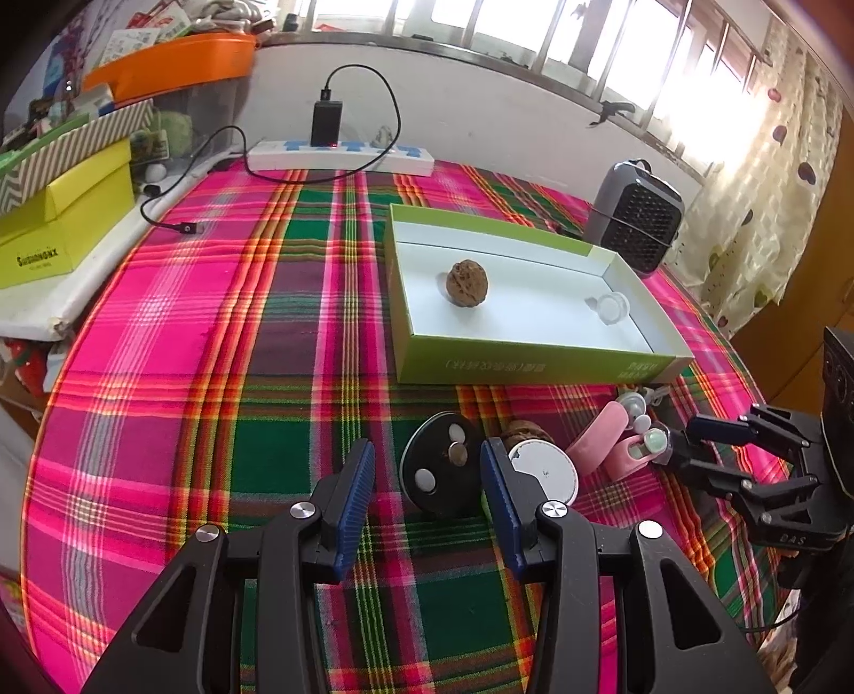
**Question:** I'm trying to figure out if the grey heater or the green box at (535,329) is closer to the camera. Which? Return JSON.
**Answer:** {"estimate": "green box"}

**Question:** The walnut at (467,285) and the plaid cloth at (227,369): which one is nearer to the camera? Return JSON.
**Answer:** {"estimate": "plaid cloth"}

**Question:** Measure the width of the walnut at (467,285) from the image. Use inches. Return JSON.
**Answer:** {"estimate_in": 1}

